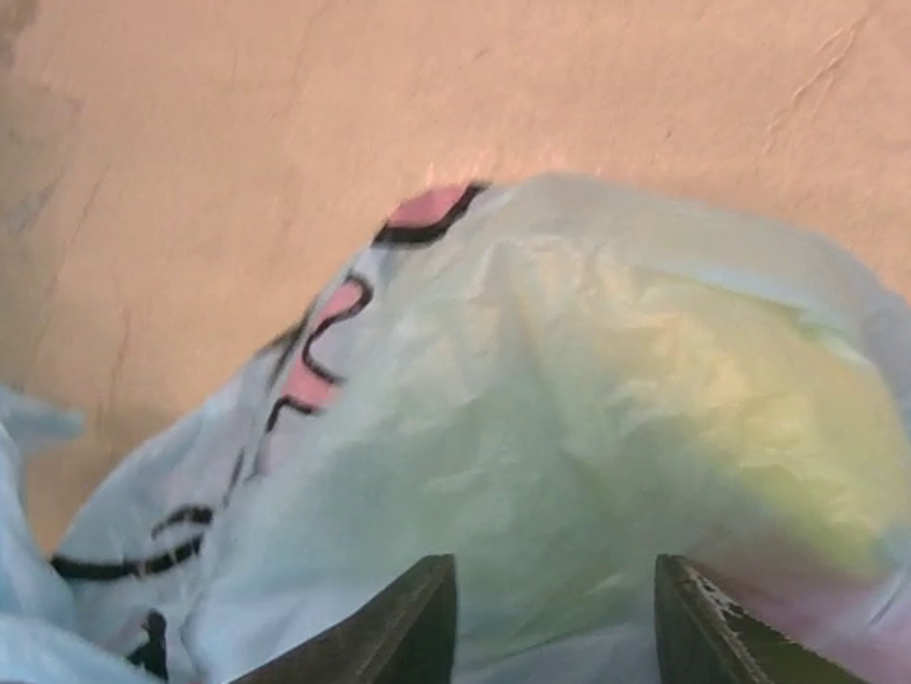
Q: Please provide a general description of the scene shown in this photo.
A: A crumpled, pale blue, translucent plastic bag with black and pink printed markings lies on a tan, cardboard-like surface. Yellow, green and pink tones show through the bag. The dark tips of a gripper are visible at the bottom edge of the photo.
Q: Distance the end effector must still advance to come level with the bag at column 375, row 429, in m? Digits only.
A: 0.019
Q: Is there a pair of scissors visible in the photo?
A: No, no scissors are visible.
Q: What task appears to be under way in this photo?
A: Apparently grasping a plastic bag.
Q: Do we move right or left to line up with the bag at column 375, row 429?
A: left
